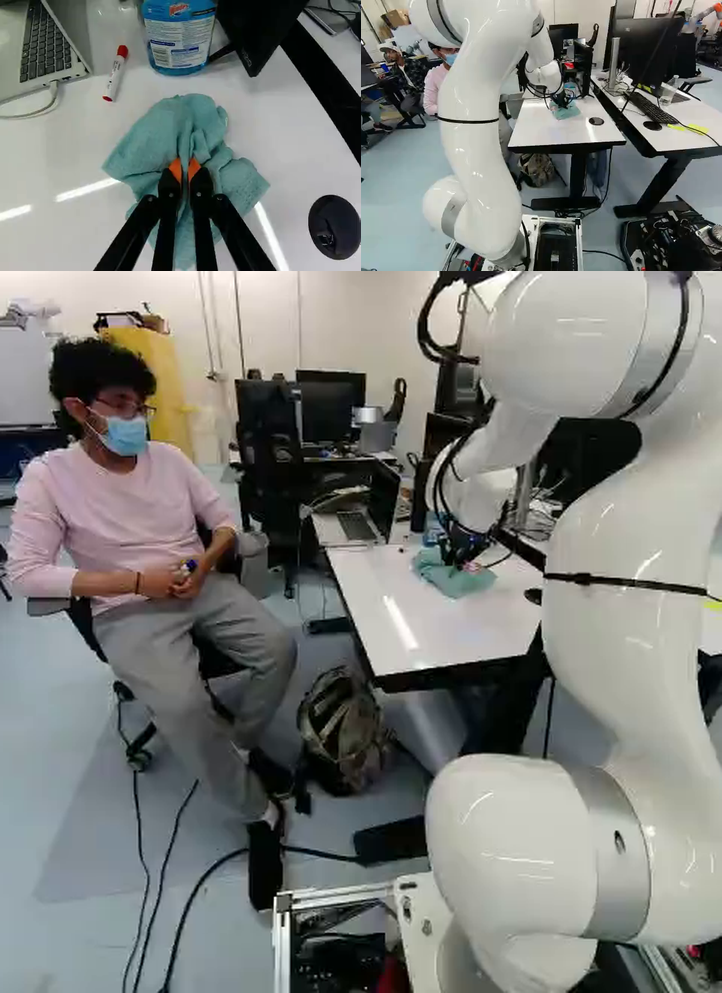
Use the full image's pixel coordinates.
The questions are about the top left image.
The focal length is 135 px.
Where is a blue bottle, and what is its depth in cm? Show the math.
Pixel: (179, 47)
Edge pixels: (148, 37), (212, 37)
Size in pixels = 212 - 148 = 64 px
True size: about 9.6 cm
Depth = focal length * true size / size in pixels = 135 * 9.6 / 64 = 20.2 cm
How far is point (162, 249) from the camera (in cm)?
8.5
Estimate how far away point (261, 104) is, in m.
0.25
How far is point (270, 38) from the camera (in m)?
0.16
